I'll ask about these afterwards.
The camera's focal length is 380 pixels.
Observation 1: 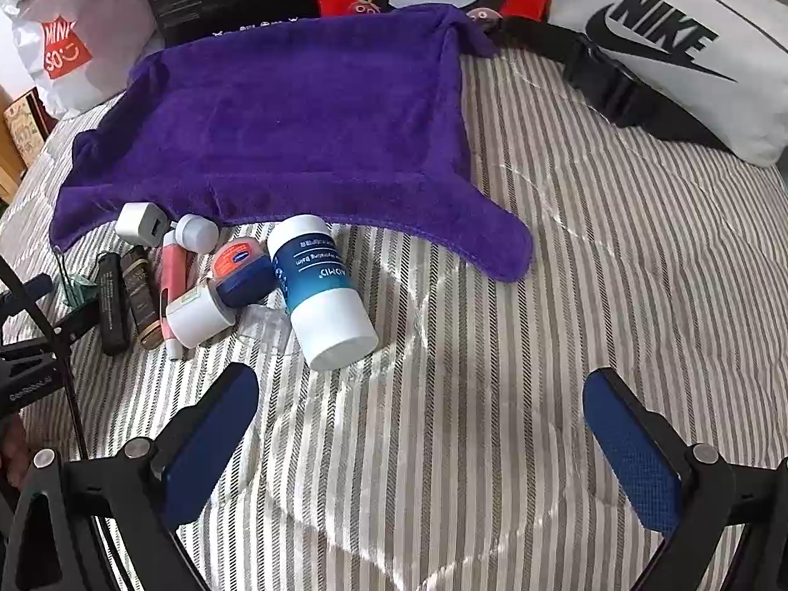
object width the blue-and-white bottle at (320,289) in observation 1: 34 millimetres
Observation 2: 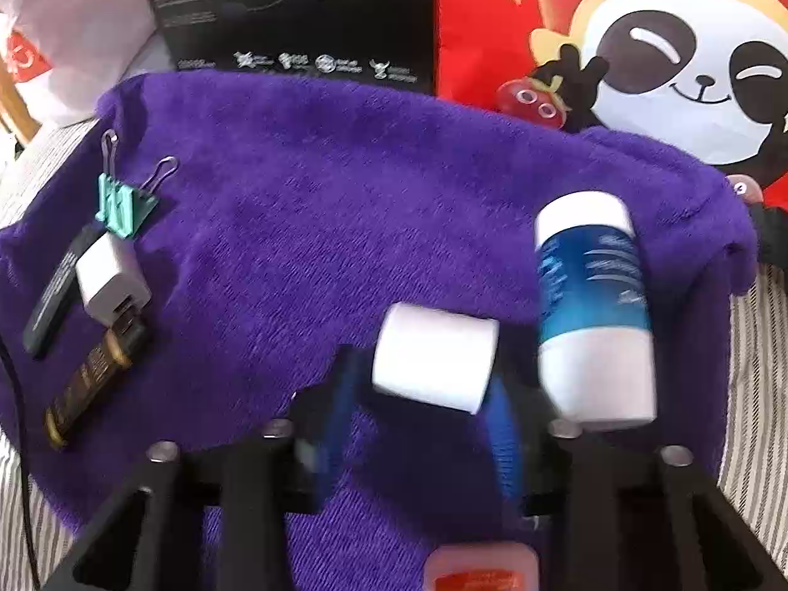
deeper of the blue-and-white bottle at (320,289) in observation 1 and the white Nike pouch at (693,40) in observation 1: the white Nike pouch
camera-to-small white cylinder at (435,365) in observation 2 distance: 101 millimetres
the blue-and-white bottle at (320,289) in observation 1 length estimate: 80 millimetres
